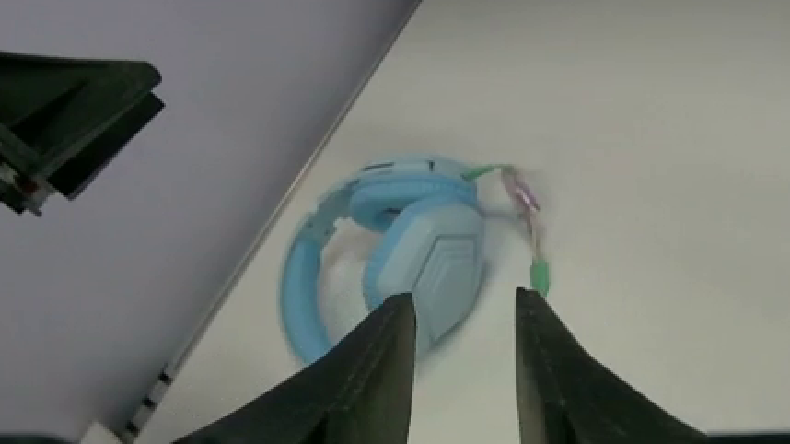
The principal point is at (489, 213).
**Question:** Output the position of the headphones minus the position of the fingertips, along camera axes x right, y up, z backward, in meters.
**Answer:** (-0.052, 0.030, -0.440)

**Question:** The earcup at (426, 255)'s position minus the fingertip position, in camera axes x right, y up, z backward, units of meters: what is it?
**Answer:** (-0.041, -0.011, -0.382)

